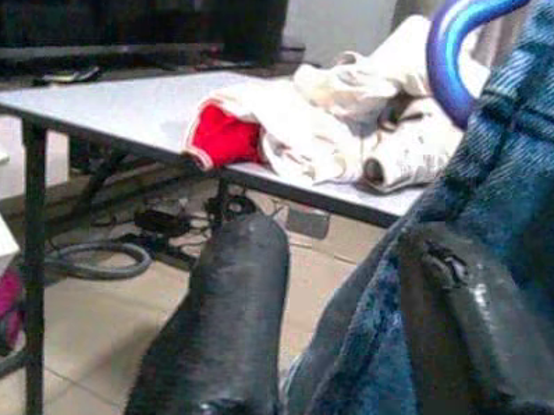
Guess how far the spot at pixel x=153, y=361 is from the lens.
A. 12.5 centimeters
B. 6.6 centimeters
B
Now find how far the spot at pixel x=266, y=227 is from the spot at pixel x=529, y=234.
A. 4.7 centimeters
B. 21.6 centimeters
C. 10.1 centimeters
A
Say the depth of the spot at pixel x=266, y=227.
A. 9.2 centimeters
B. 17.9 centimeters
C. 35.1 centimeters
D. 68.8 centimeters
A
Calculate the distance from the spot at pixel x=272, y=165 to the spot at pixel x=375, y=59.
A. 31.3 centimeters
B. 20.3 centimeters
B
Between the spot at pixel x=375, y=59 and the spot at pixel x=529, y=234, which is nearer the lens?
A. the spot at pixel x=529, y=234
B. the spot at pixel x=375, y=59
A
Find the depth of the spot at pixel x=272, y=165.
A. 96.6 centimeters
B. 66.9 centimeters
B
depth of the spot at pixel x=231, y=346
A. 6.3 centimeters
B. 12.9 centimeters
A
